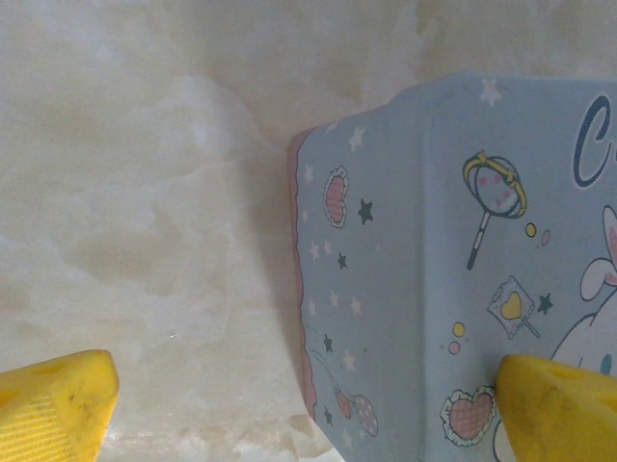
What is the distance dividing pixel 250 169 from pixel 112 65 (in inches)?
2.12

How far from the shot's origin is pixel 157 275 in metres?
0.129

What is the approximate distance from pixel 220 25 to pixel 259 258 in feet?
0.270

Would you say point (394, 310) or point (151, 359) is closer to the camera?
point (394, 310)

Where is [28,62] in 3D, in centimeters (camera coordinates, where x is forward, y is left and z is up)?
(10.8, 7.9, 5.0)

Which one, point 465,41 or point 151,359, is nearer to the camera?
point 151,359

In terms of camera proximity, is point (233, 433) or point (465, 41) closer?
point (233, 433)

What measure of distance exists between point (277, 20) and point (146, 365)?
130 mm

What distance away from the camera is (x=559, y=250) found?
0.095 m

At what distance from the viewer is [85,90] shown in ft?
0.375

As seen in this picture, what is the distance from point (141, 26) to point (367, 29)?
0.278 feet

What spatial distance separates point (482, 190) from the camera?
3.18 inches

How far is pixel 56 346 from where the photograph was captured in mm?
119

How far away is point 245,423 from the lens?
5.85 inches

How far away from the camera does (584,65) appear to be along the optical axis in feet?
0.675

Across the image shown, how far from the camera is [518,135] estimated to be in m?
0.083

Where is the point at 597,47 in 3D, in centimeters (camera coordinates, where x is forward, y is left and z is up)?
(20.8, -16.4, 10.4)

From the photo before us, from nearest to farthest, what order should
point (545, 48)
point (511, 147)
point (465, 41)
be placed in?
point (511, 147) → point (465, 41) → point (545, 48)

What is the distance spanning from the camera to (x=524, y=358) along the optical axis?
84 mm

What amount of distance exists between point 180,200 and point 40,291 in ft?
0.166

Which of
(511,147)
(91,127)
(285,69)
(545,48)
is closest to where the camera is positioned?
(511,147)

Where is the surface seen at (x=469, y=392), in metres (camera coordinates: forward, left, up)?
(0.088, -0.039, -0.037)

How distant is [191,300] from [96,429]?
0.053m
